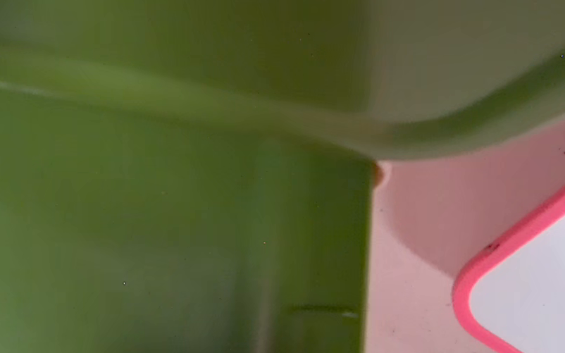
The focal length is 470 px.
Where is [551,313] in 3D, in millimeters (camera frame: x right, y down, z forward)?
(99, 50, 204)

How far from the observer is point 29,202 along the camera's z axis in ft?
0.42

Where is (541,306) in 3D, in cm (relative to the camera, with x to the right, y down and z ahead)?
(9.5, 4.8, 20.4)

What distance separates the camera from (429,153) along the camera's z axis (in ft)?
0.27

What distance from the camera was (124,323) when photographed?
13.2cm

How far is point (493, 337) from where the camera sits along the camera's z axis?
0.21 m

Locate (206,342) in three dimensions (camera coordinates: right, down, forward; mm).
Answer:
(-23, 48, 140)

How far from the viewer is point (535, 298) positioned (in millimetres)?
202

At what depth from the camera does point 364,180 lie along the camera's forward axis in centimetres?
12.1

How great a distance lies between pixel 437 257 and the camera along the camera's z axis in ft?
0.92

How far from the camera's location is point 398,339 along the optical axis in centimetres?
25.6

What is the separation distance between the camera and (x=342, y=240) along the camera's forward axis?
0.411ft
